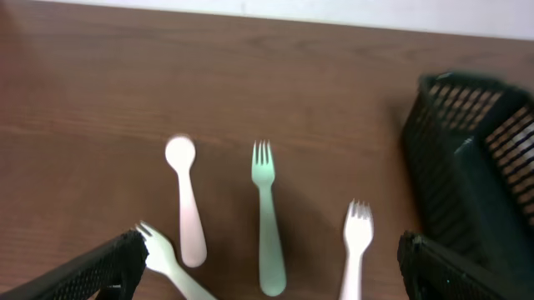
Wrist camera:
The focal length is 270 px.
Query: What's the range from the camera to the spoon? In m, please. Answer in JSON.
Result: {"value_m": 0.274}
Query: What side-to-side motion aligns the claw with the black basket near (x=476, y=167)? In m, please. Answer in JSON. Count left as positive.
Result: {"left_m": -0.257}
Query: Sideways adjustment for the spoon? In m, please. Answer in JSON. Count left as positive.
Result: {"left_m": 0.084}
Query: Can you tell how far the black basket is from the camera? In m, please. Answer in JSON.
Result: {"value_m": 0.333}
